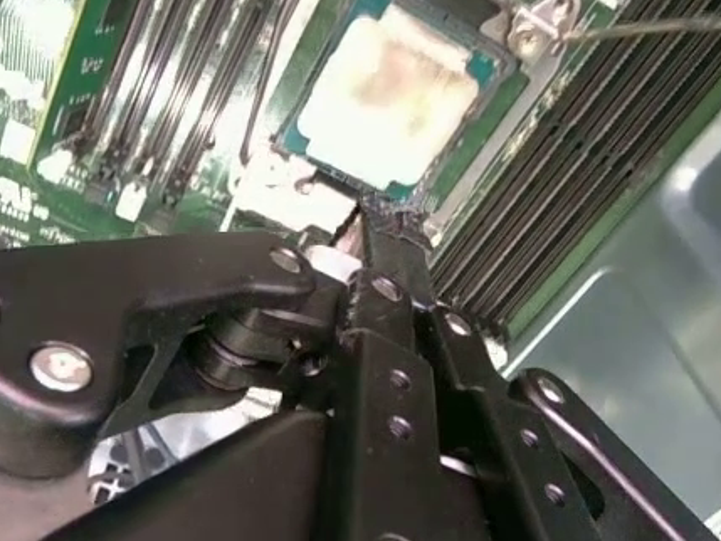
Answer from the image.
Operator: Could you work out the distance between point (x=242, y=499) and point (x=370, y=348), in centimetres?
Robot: My estimate is 3.4 cm.
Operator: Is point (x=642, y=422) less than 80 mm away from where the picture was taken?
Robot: No
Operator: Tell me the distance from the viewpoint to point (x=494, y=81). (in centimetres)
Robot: Estimated at 19.8 cm.
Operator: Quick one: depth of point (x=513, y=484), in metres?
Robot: Around 0.084 m.
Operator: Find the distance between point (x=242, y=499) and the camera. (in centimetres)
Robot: About 6.8 cm from the camera.
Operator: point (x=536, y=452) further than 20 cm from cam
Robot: No
